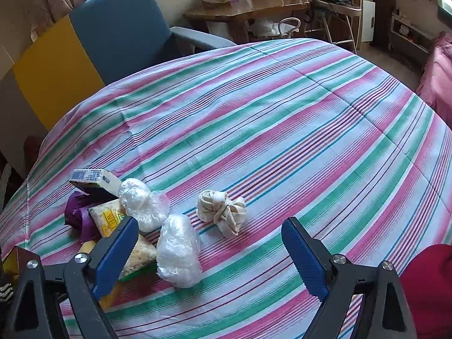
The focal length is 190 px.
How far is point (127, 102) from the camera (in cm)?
35.3
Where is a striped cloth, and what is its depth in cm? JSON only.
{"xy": [297, 127], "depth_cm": 24.5}
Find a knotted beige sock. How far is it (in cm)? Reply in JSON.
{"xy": [215, 206], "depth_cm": 18.5}
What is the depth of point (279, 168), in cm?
21.9
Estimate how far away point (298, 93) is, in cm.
28.3
